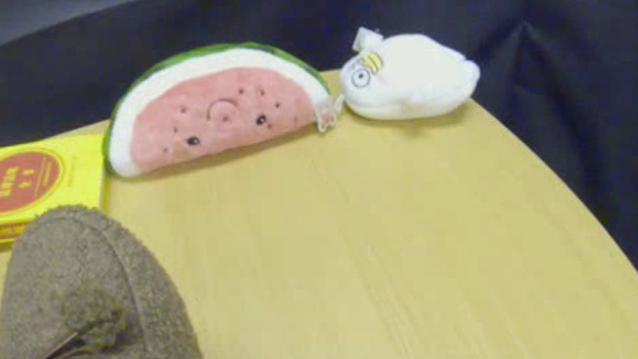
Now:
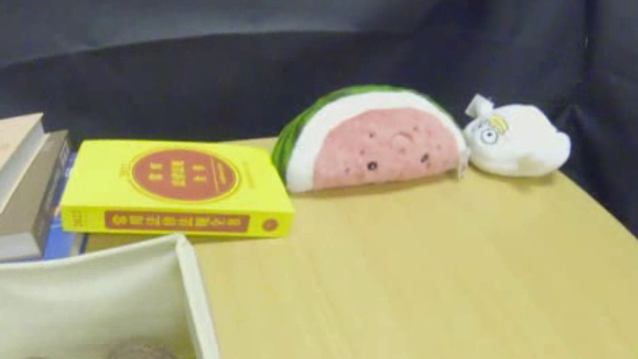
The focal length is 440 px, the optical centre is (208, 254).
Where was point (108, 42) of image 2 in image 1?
out of view
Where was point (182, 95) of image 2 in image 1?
[52, 84]
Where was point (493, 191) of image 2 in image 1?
[372, 141]
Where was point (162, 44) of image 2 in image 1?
[19, 41]
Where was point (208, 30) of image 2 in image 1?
[58, 18]
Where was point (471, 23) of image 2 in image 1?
out of view
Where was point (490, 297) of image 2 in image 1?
[302, 288]
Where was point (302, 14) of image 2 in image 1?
out of view
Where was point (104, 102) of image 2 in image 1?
out of view
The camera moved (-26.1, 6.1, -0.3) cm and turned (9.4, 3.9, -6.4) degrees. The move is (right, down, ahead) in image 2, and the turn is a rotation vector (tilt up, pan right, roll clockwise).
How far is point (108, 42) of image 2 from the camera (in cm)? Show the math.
Same point in image 1: out of view, so can't triangulate
Estimated depth: about 67.7 cm
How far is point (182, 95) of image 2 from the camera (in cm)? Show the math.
Same point in image 1: (52, 84)
Lens distortion: too large to triangulate
Estimated depth: about 77.0 cm
